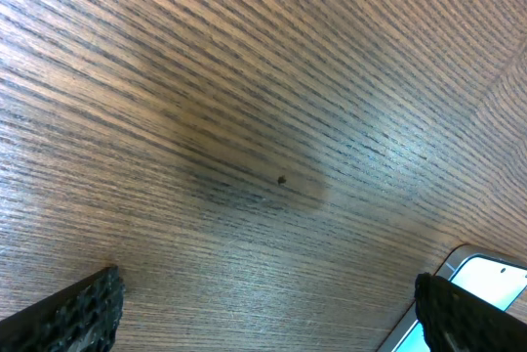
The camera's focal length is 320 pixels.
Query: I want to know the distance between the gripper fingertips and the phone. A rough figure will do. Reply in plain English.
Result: About 0.13m straight-line.
